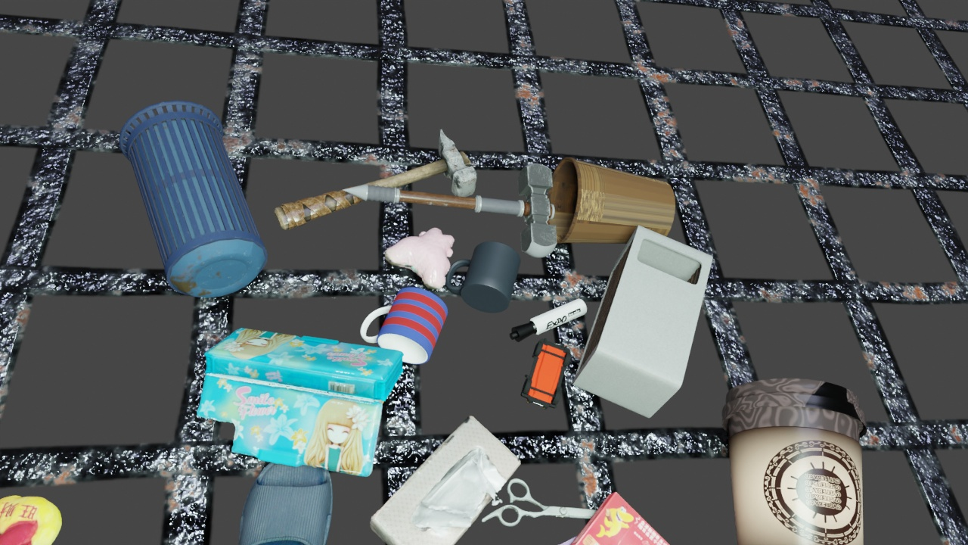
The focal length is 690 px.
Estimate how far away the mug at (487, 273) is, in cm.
100.9
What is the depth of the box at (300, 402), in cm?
83.7
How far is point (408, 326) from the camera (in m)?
0.906
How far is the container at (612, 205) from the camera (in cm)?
108.5
